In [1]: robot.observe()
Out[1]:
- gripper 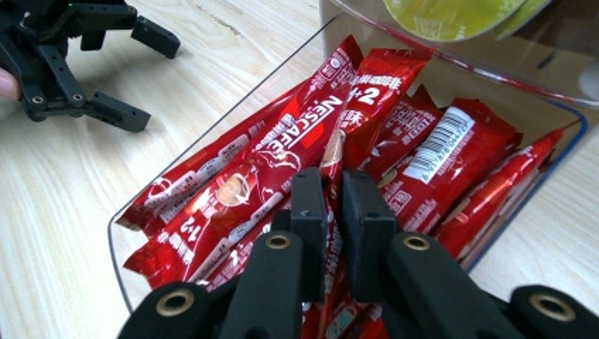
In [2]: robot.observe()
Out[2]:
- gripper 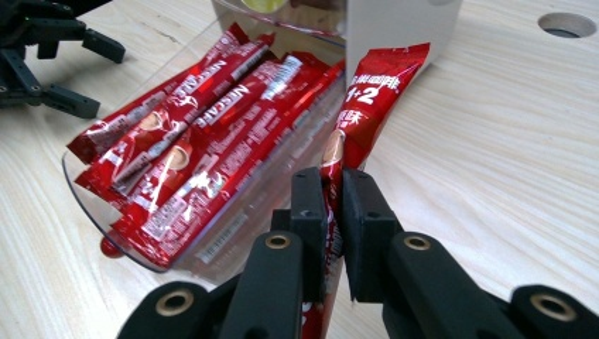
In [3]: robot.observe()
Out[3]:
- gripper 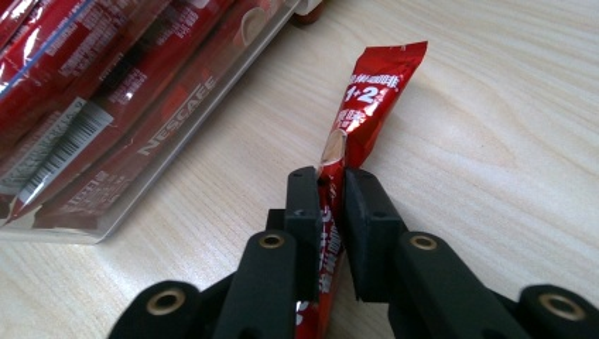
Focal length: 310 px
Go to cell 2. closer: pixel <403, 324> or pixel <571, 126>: Pixel <403, 324>.
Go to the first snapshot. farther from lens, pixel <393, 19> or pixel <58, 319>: Pixel <58, 319>.
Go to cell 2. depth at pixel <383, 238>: 71 millimetres.
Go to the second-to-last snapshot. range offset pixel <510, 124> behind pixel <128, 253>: 89 millimetres.
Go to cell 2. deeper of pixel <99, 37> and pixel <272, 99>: Pixel <99, 37>.
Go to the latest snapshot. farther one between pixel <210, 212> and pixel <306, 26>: Pixel <306, 26>.
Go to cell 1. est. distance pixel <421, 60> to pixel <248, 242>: 95 millimetres.
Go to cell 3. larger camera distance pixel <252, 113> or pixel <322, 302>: Pixel <252, 113>.
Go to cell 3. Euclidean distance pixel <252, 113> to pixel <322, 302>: 89 millimetres.
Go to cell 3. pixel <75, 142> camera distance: 90 millimetres.
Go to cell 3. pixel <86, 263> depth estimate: 119 millimetres.
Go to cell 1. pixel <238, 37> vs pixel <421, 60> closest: Pixel <421, 60>.
